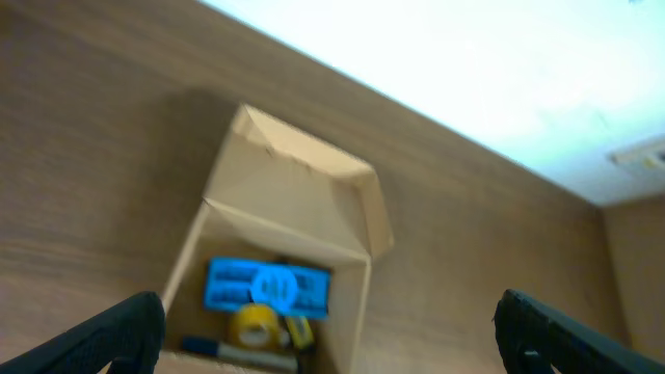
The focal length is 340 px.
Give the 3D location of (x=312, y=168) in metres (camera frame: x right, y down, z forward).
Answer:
(-0.029, -0.026, 0.452)

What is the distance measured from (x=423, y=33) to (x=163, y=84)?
38.2 cm

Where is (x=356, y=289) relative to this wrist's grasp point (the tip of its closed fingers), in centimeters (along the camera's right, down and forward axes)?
(2.6, 8.0, 28.2)

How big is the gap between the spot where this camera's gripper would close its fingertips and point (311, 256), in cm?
32.1

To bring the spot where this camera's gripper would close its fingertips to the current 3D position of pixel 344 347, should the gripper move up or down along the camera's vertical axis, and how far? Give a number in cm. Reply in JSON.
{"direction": "down", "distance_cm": 13.7}

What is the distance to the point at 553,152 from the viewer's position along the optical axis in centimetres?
71.2

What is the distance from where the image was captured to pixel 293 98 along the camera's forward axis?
535 millimetres

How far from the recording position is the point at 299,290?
0.401 meters

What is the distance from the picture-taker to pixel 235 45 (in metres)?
0.517

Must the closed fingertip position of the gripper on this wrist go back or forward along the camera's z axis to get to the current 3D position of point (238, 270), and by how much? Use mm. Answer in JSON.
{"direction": "forward", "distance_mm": 280}

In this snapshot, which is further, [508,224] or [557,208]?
[557,208]

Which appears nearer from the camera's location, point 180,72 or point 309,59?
point 180,72

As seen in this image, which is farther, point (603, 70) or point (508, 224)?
point (508, 224)

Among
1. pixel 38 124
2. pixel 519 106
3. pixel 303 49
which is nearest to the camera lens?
pixel 38 124

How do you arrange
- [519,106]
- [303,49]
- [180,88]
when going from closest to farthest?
[180,88]
[303,49]
[519,106]

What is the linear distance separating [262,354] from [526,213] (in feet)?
2.019

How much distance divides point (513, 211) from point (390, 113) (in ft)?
1.115

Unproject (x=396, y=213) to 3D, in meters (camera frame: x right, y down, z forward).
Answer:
(0.102, 0.042, 0.554)

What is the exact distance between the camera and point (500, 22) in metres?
0.477

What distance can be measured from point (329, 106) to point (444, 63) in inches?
7.94

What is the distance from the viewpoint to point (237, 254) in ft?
1.354

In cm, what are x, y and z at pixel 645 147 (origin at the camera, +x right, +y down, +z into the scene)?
(60.7, -8.0, 65.0)

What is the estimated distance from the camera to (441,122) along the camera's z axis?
2.246ft

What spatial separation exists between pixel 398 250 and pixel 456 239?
13.5cm

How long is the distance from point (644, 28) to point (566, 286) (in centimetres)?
49.8

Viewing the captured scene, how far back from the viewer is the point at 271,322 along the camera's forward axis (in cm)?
37.3

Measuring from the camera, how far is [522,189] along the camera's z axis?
743mm
